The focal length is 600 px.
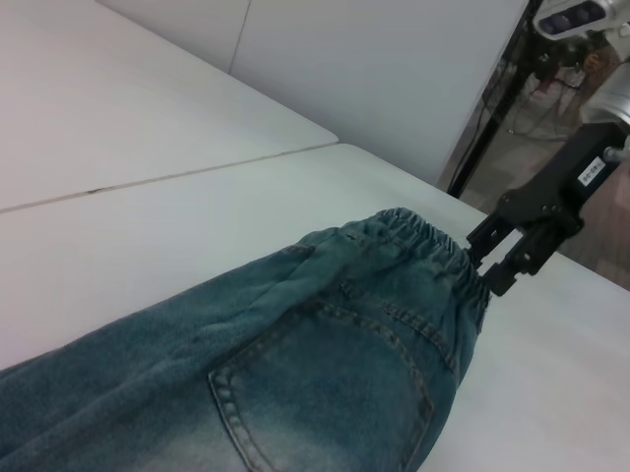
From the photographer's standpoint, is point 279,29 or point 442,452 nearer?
point 442,452

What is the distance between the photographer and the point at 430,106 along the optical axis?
2.801ft

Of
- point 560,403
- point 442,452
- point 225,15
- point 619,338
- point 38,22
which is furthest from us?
point 225,15

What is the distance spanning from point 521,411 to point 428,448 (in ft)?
0.408

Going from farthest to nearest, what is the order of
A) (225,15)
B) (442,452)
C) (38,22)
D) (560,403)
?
(225,15)
(38,22)
(560,403)
(442,452)

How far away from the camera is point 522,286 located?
2.059ft

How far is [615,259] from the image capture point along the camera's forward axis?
2607 millimetres

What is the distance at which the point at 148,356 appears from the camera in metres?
0.288

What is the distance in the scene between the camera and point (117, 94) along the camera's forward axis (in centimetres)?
69.2

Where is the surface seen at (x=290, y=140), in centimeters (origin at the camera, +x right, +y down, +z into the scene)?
(-2.3, -12.9, 77.7)

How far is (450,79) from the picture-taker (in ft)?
2.730

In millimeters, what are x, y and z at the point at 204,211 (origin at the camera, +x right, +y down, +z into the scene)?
(-90, -24, 519)

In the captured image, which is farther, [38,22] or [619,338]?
[38,22]

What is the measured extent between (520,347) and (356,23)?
0.550 meters

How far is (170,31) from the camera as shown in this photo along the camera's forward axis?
101.3 centimetres

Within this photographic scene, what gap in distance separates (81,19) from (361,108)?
0.449m

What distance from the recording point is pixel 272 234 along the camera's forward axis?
528 millimetres

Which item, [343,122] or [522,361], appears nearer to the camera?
[522,361]

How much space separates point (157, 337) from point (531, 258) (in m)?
0.285

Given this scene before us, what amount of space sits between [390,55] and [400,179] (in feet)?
0.634

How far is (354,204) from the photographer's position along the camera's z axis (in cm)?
66.3

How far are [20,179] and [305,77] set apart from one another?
0.553 m

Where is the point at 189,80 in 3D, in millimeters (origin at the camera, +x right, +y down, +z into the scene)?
(-167, -224, 846)
